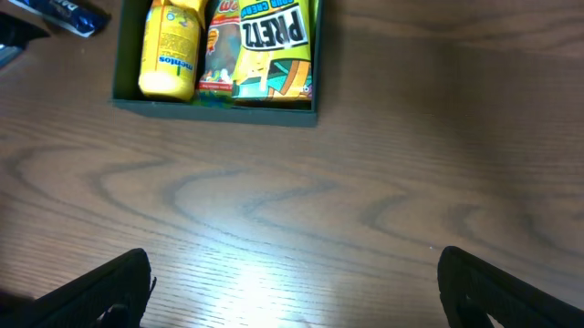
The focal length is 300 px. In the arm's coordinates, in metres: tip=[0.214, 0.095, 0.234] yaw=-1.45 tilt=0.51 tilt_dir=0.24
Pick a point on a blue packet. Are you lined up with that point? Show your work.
Blue packet: pixel (64, 13)
Spot straight below the gripper: (304, 210)
Offset right in the picture ~ -0.284 m
Offset up in the picture ~ 0.229 m
Picture right, in the arm's axes = (cos(yaw), sin(yaw)) = (cos(-1.45), sin(-1.45)) = (0.121, -0.993)
Picture up, in the arm's axes = (-sin(yaw), cos(yaw)) = (0.993, 0.121)
Move = offset right * picture right + offset up * picture up = -0.284 * (0.121, -0.993) + 0.229 * (0.993, 0.121) = (0.193, 0.310) m
Target = tip + move = (0.214, 0.095) + (0.193, 0.310) = (0.407, 0.405) m
Distance to move = sqrt(0.193**2 + 0.310**2) = 0.365 m
Lined up (within 0.02 m)? 0.365 >= 0.02, so no
